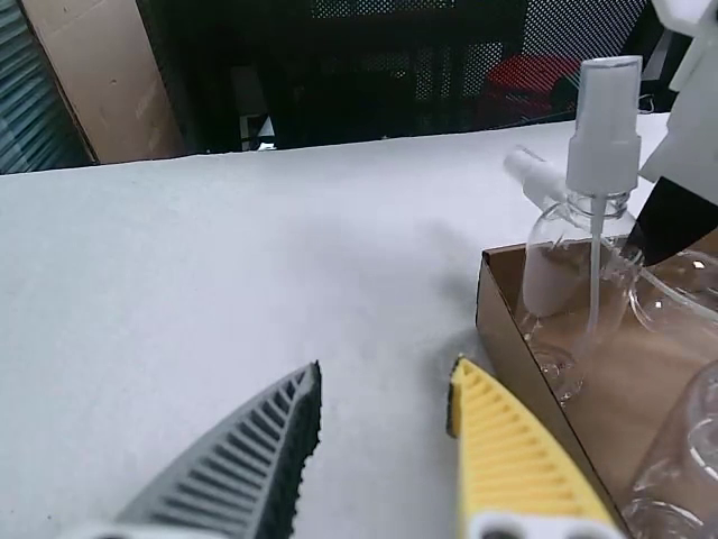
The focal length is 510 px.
### Taking depth into account, what's the distance between the surface at (340, 495) and the box @ (505, 326)? No need to be exact. Use a full sentence.
The distance from the surface at (340, 495) to the box @ (505, 326) is 105 millimeters.

### Pick the nearer of the surface at (471, 290) and the box @ (505, 326). Use a full sentence.
Of the surface at (471, 290) and the box @ (505, 326), the shallower in depth is the box @ (505, 326).

### what is distance of the surface at (432, 318) to the camera
No need to be exact. Tell me briefly.
The surface at (432, 318) is at a depth of 295 millimeters.

### Estimate depth: the surface at (118, 313). No need to be exact. Tell me briefly.
The camera depth at the surface at (118, 313) is 321 millimeters.

### Tell me by how much the surface at (10, 250) is farther from the camera than the surface at (11, 355). No need to be exact. Use a full sentence.
Measured from the camera, the surface at (10, 250) sits behind the surface at (11, 355) by 85 millimeters.

### Is it the surface at (340, 495) or the surface at (351, 235) that's closer to the camera? Use a full sentence.
Measured from the camera, the closer of the surface at (340, 495) and the surface at (351, 235) is the surface at (340, 495).

### Estimate, in the real 3D scene, the distance from the surface at (10, 250) to the surface at (118, 313). No need to be exact. Use a full sentence.
Taking depth into account, the surface at (10, 250) and the surface at (118, 313) are 136 millimeters apart.

